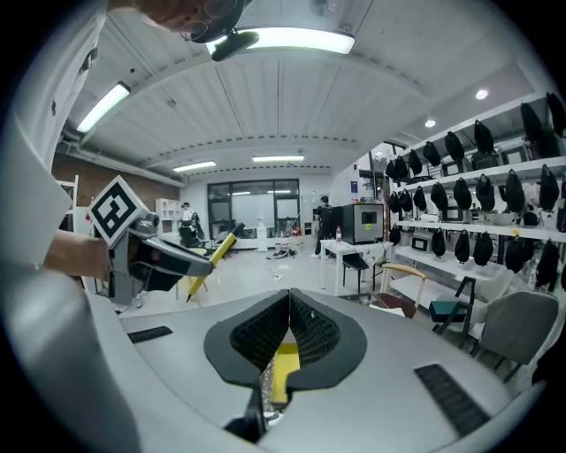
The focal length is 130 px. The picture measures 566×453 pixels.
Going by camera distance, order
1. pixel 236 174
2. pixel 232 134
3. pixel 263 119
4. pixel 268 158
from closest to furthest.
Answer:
pixel 263 119
pixel 232 134
pixel 268 158
pixel 236 174

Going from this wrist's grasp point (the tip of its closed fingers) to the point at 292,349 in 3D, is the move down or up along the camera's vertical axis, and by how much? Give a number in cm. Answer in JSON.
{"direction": "down", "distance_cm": 38.0}

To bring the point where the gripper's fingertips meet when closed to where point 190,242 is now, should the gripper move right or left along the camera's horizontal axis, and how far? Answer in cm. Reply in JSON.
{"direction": "left", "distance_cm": 215.3}

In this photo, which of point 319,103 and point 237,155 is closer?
point 319,103

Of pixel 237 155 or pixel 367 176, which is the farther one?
pixel 367 176

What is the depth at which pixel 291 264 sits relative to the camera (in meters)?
3.072

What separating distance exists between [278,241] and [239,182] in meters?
2.439

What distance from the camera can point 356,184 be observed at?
4.591 metres

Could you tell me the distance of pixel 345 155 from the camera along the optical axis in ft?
10.785

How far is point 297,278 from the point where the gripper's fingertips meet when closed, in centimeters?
244.0

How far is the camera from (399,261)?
1765 millimetres

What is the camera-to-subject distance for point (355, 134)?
7.837 ft

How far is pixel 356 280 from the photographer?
2.018 m

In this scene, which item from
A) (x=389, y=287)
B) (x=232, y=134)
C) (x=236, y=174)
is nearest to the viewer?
(x=389, y=287)

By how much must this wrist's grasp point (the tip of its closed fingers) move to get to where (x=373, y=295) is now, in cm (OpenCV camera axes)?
(49.9, 35.8, 53.8)

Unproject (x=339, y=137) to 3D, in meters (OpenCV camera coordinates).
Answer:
(1.127, -1.957, 2.565)

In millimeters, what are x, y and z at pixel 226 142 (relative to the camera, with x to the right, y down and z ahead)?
(-1369, -1845, 2524)

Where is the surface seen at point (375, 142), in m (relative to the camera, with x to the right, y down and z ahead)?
(1.888, -1.794, 2.333)

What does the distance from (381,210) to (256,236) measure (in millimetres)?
3860

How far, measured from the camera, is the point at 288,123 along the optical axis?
2.140 meters

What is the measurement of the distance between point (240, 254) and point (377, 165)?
6.448m

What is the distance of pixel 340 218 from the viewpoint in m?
1.754

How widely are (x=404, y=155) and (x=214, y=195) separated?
16.526 feet

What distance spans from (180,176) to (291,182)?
13.048 ft

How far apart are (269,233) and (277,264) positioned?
1676 mm

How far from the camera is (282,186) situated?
4.462 meters

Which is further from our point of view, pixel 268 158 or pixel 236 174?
pixel 236 174
